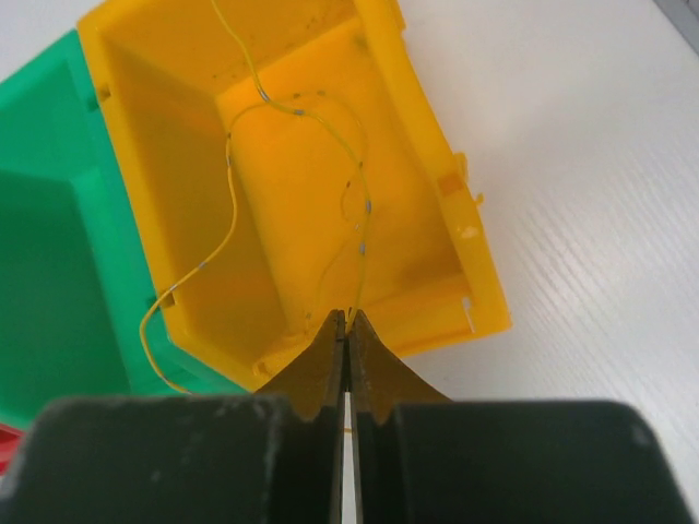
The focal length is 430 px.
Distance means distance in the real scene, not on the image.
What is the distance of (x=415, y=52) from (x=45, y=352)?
25.0 centimetres

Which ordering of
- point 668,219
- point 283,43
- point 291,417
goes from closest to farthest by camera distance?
point 291,417 → point 668,219 → point 283,43

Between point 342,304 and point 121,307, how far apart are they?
0.15m

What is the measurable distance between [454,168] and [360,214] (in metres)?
0.09

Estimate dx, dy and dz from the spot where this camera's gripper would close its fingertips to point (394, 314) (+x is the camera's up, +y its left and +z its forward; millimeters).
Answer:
(-1, -19, 21)

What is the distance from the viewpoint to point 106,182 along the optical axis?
0.17m

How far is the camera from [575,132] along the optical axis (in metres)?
0.19

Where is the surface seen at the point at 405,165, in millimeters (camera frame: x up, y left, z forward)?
(49, -26, 205)

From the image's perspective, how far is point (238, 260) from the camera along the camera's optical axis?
210 mm

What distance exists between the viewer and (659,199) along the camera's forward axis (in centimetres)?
17.7

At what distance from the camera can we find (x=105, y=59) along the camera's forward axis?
17.1 cm

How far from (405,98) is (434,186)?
0.03 meters

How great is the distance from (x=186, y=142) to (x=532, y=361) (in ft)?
0.62

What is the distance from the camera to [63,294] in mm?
247

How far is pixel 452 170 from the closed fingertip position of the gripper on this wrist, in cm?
6.0

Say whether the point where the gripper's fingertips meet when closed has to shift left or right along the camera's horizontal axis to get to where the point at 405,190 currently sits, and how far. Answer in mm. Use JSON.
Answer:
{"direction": "right", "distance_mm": 28}

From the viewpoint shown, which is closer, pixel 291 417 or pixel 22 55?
pixel 291 417

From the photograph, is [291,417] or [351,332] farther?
[351,332]

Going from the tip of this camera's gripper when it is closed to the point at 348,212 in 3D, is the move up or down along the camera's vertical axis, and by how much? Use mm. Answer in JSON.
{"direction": "up", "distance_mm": 46}

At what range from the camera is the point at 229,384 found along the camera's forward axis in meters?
0.19

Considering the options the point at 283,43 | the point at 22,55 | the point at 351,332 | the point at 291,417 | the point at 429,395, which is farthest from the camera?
the point at 22,55

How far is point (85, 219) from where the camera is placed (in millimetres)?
273

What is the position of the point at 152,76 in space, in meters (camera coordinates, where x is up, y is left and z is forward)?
(0.085, 0.089, 0.189)

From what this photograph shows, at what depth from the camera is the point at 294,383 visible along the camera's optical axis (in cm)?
8.4

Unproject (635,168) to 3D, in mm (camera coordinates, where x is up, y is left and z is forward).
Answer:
(42, -121, 179)

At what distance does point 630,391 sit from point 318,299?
0.15 meters

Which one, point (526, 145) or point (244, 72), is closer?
point (526, 145)
